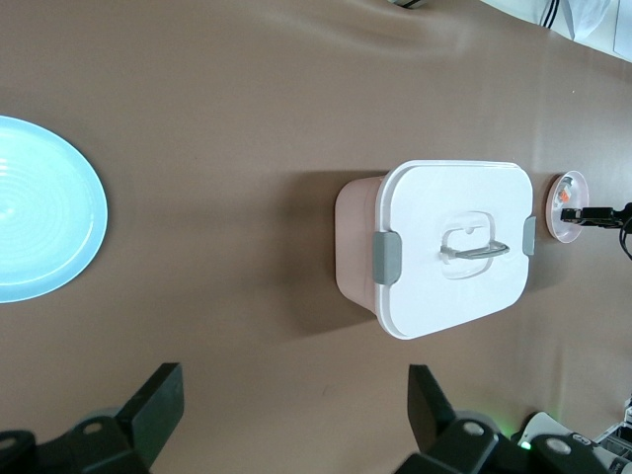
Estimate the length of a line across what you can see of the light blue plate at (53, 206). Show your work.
Actual span: about 16.4 cm
Edge pixels: (53, 133), (53, 289)
Span in the image = 289 - 133 = 156 px
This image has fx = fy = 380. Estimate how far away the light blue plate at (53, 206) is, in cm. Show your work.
Depth = focal length * actual span / span in the image = 380 * 16.4 / 156 = 39.9 cm
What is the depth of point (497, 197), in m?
0.58
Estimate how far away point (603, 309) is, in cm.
118.8
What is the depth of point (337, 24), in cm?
56.5
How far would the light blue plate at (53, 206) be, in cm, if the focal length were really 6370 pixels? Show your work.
Depth = focal length * actual span / span in the image = 6370 * 16.4 / 156 = 669.7 cm
